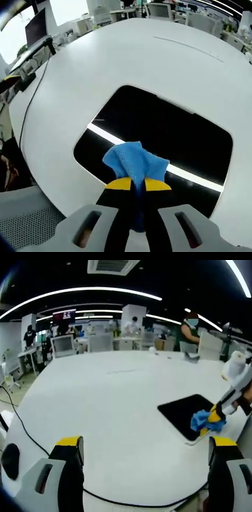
Euclidean distance the white roll @ column 233, row 364 to the surface at column 159, row 366 = 57.9 centimetres
the table @ column 126, row 338 vs the blue cloth @ column 203, row 420 depth delta = 273.7 centimetres
the white roll @ column 233, row 364 camera range = 14.3 centimetres
